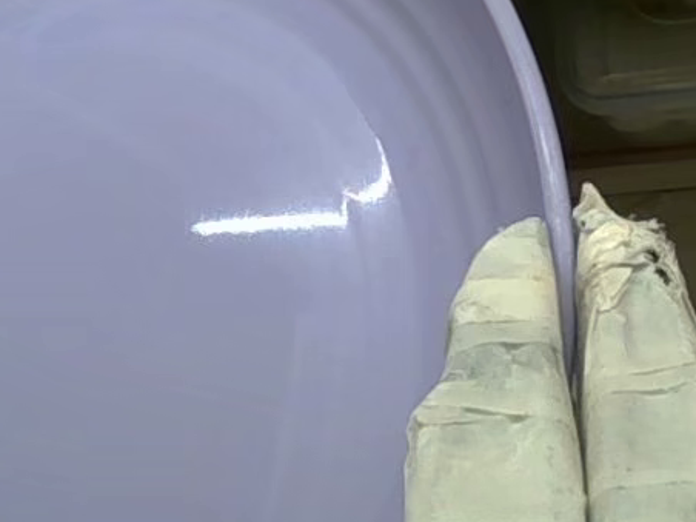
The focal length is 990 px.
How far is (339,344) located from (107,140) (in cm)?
6.8

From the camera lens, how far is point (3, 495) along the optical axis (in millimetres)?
207

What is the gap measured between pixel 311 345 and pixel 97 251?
0.05 m

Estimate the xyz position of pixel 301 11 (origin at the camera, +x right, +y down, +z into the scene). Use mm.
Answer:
(-8, -47, 196)

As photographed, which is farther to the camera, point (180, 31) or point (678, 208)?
point (678, 208)

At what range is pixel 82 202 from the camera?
0.21 m

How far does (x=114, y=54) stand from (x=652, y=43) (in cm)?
70.6

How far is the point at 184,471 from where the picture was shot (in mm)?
191

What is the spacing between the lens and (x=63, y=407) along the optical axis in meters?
0.21

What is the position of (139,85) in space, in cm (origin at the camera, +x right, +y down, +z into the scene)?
(-4.1, -3.5, 21.1)

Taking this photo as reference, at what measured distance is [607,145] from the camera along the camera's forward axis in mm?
1007

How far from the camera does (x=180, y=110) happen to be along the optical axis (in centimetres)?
20.6

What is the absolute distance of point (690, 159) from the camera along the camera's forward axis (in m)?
0.98

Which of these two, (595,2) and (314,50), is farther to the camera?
(595,2)

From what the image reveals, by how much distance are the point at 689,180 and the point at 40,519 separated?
3.106ft

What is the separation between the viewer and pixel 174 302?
0.658 ft

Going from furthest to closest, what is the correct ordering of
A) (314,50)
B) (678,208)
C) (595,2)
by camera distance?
1. (678,208)
2. (595,2)
3. (314,50)
